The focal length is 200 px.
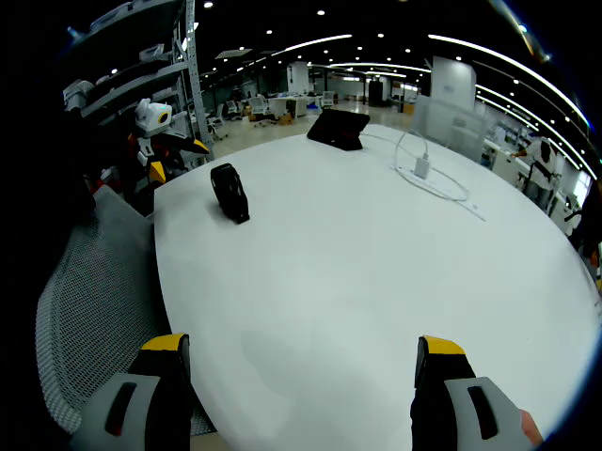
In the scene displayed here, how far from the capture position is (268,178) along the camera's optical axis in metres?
0.427

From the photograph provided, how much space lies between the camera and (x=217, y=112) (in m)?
4.271

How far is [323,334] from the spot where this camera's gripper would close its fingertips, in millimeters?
74

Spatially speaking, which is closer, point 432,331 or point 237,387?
point 237,387

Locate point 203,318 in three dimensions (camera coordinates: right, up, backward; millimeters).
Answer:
(-117, -95, -201)

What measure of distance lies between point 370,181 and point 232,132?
4018 mm

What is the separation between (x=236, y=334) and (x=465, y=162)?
2.755 feet

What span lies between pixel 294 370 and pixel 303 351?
2.2 centimetres

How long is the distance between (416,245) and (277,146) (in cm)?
53.5

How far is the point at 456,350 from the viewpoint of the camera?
0.230ft

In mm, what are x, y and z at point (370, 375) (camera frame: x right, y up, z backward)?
(64, -131, -151)

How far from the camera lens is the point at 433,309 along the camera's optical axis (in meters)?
0.190

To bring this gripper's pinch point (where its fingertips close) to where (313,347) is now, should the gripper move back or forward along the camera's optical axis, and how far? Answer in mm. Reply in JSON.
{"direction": "forward", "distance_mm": 52}

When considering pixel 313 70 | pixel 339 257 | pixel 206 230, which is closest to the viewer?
pixel 339 257

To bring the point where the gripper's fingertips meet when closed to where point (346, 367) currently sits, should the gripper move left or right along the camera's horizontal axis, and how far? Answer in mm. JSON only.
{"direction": "right", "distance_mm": 38}

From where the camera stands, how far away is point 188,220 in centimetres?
34.3

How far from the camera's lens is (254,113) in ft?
13.033

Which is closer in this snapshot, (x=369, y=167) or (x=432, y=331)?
(x=432, y=331)

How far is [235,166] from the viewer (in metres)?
0.528

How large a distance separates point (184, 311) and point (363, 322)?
21.3cm

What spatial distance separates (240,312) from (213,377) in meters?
0.083

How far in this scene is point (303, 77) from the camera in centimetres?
399.4

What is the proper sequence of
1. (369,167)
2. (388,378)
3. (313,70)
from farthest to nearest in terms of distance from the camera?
(313,70) → (369,167) → (388,378)

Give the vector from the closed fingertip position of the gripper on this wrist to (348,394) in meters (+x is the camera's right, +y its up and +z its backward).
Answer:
(0.038, -0.082, -0.014)

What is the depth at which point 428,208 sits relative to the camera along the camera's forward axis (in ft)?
1.062

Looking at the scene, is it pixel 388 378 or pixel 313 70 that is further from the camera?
pixel 313 70

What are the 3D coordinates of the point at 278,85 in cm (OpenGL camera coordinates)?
(-70.6, 448.9, -457.2)
